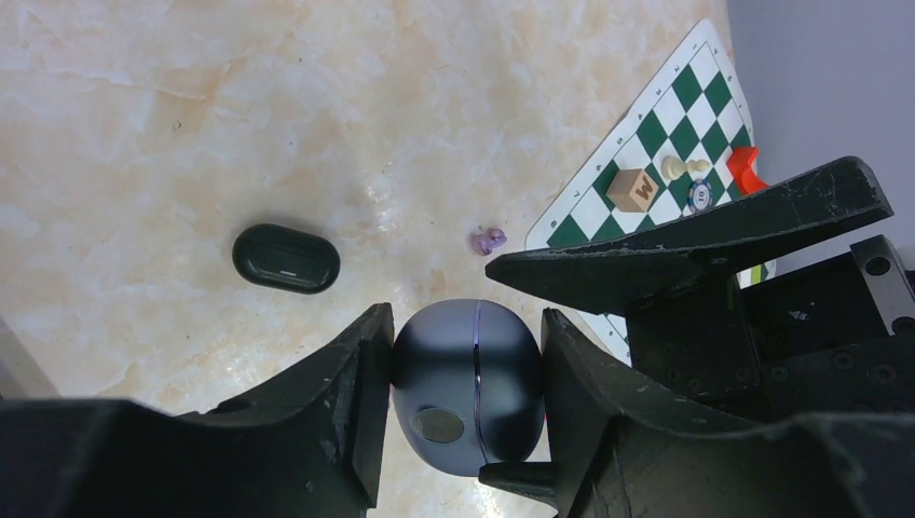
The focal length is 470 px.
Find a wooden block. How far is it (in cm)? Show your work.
Pixel: (633, 188)
Opposite edges: (613, 179), (652, 201)
Apparent size = sqrt((652 - 613)^2 + (201 - 179)^2) = 45 px
Actual size ≈ 4.1 cm
Depth = focal length * actual size / apparent size = 470 * 4.1 / 45 = 42.8 cm
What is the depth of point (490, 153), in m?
0.385
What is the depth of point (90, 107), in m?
0.258
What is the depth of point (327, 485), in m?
0.089
